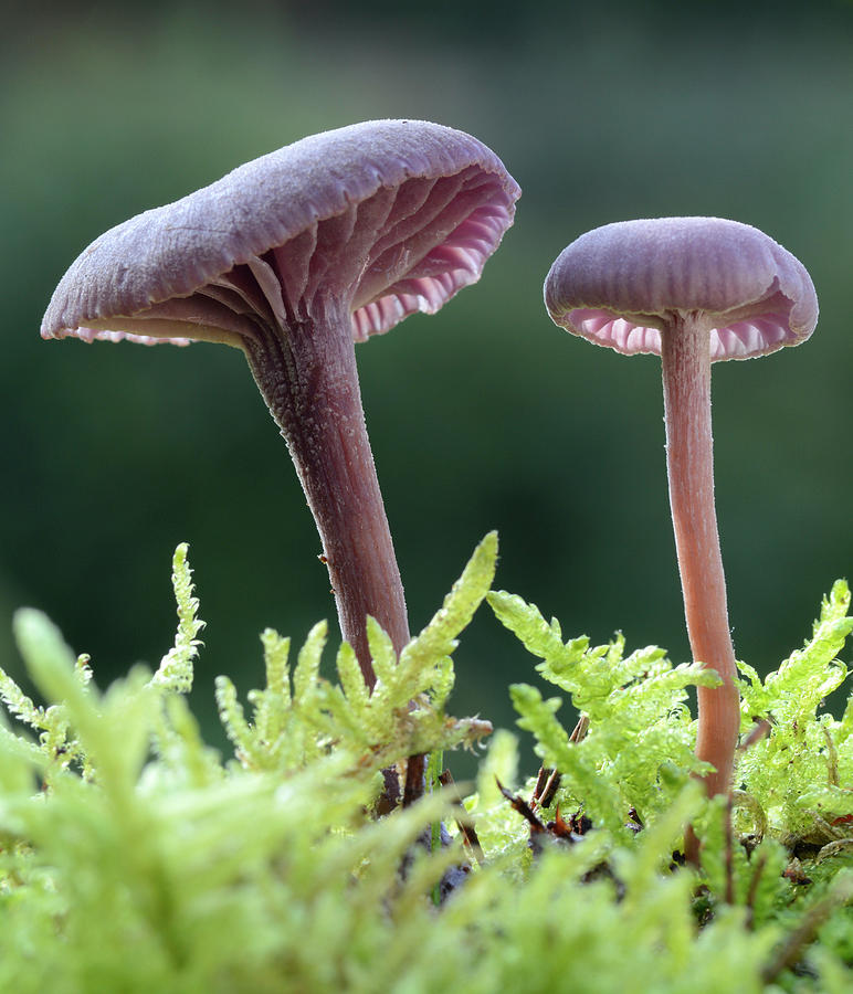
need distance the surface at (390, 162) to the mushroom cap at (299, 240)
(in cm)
1.1 cm.
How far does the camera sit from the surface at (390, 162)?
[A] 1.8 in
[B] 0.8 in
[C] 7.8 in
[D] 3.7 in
D
